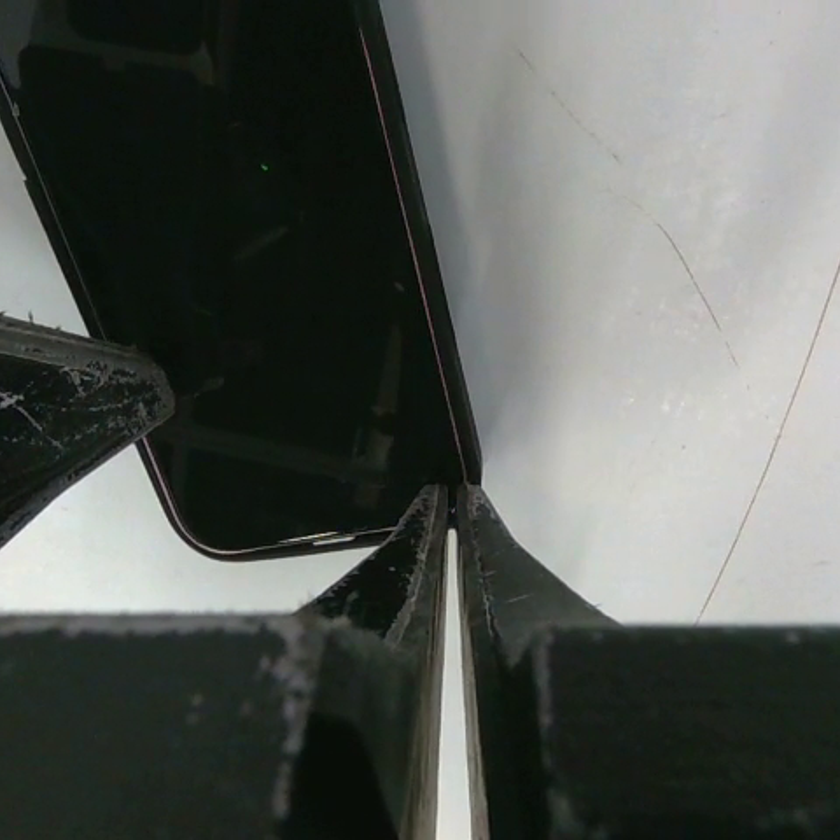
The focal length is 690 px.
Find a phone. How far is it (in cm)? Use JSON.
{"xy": [212, 147], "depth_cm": 13.0}
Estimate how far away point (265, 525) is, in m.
0.160
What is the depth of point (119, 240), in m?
0.138
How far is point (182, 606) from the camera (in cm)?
18.3
